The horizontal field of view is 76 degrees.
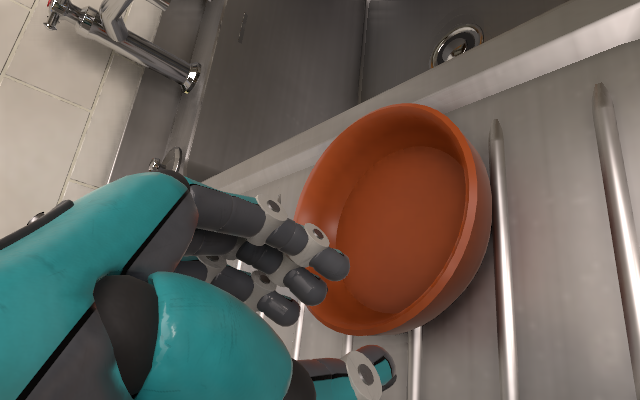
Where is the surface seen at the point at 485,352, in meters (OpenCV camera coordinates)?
(0.070, 0.064, 0.172)

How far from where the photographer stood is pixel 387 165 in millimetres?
242

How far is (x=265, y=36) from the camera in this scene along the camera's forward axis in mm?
644

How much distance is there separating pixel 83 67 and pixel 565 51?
22.73 inches

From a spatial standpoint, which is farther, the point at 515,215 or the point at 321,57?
the point at 321,57

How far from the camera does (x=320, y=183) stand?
0.254m

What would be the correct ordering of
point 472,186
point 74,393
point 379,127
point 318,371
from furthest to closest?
1. point 379,127
2. point 472,186
3. point 318,371
4. point 74,393

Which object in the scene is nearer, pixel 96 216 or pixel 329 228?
pixel 96 216

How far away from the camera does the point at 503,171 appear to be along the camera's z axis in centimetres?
19.1

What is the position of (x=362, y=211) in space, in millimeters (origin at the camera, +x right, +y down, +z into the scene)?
(25, 7, 245)

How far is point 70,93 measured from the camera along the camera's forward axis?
21.05 inches

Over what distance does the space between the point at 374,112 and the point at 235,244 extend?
135mm

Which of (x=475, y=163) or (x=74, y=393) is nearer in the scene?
(x=74, y=393)

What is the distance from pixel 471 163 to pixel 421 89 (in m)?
0.089

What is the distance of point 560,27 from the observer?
0.187 m

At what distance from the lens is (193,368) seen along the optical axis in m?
0.054

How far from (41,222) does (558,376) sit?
169 mm

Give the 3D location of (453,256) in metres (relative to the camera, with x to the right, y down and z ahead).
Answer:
(0.052, 0.022, 0.160)

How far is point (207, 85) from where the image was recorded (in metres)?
0.557

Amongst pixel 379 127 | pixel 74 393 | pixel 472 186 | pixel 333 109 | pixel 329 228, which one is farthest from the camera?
pixel 333 109

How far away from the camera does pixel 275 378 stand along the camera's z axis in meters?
0.063

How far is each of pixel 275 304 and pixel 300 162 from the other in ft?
0.671

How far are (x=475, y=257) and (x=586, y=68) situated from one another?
0.098 meters
